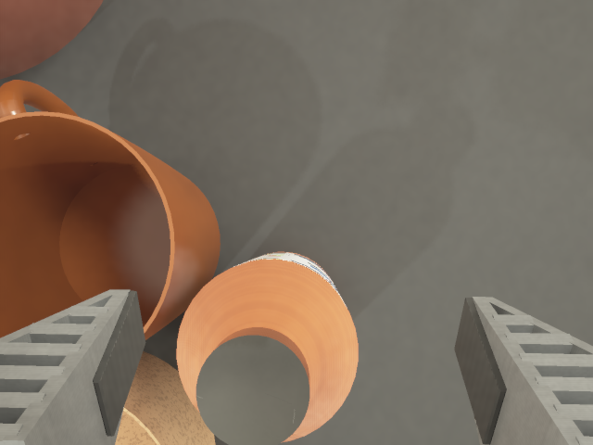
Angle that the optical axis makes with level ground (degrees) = 88°
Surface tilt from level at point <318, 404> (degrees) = 61°
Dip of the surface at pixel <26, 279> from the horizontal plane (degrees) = 89°
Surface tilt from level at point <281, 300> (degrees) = 61°
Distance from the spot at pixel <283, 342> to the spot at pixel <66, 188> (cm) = 20.3 cm
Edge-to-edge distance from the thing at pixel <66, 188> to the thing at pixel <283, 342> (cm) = 0.8 cm
